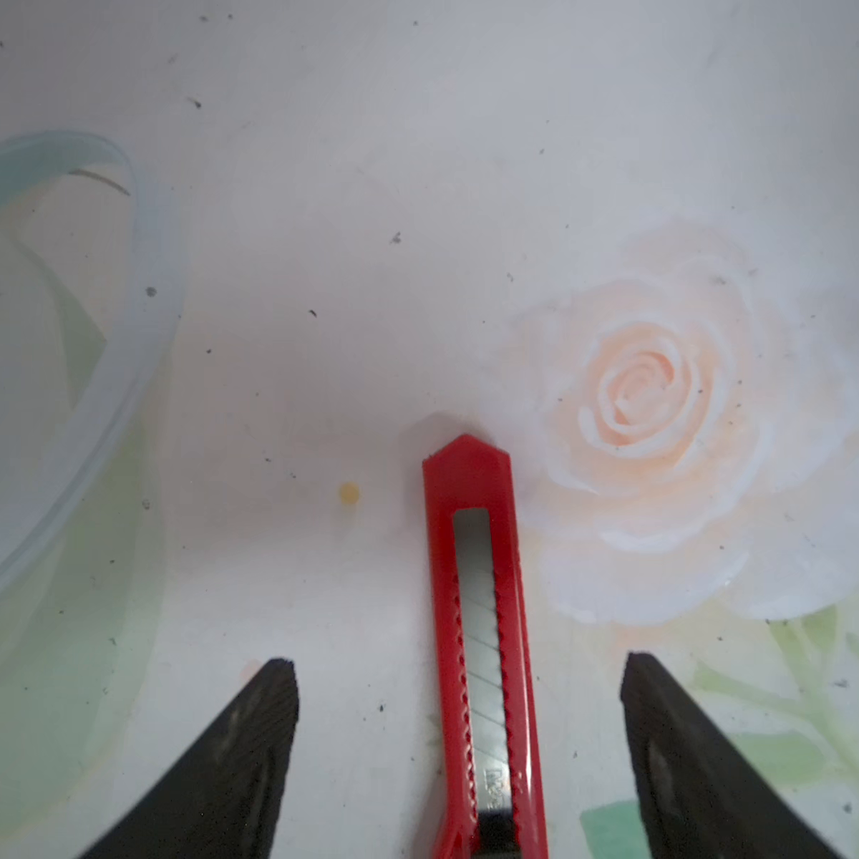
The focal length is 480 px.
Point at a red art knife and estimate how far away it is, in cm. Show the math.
Location: (495, 809)
Opposite edges: (437, 648), (527, 646)
Size in pixels = sqrt((527 - 437)^2 + (648 - 646)^2) = 90 px
Actual size: about 2.5 cm
Depth = focal length * actual size / size in pixels = 480 * 2.5 / 90 = 13.3 cm
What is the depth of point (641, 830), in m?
0.14
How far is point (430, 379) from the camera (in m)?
0.14
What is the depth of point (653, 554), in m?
0.14
